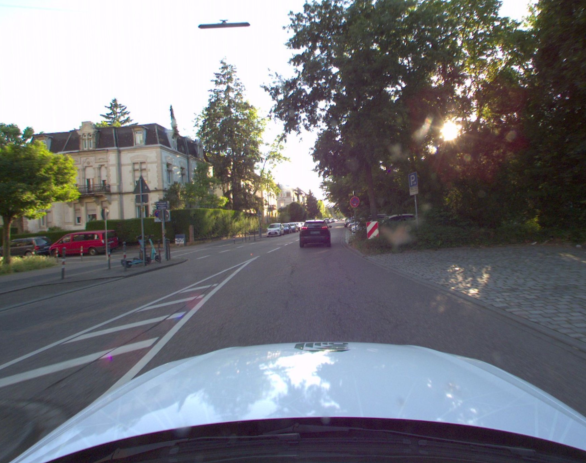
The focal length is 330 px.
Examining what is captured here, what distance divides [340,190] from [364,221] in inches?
1630

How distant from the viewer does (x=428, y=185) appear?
14.1 meters

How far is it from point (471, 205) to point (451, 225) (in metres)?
1.25

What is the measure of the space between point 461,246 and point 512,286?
285 inches

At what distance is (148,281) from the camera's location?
9979mm

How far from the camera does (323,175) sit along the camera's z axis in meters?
16.2

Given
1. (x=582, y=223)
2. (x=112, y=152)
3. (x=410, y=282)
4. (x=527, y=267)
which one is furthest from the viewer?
(x=112, y=152)

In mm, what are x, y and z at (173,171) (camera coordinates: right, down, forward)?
(-13652, -6913, 38784)

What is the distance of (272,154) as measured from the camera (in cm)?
5718

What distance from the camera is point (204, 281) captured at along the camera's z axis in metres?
8.90

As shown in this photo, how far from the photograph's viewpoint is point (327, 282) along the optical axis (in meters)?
8.15

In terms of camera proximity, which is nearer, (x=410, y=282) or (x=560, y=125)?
(x=410, y=282)

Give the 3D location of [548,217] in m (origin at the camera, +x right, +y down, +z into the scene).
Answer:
(10.60, -0.56, 12.79)

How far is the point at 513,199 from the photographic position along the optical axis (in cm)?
1316

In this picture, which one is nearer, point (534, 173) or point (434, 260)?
point (434, 260)

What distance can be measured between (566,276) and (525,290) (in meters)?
1.80

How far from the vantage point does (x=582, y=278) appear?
6.41 meters

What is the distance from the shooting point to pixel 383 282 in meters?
7.82

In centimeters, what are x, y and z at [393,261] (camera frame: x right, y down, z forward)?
(351, 103, 1114)

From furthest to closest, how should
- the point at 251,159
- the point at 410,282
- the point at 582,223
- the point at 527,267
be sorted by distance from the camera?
the point at 251,159
the point at 582,223
the point at 527,267
the point at 410,282

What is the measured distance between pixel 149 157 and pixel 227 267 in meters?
29.6

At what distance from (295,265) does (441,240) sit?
22.2 ft

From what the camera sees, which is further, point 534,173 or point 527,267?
point 534,173
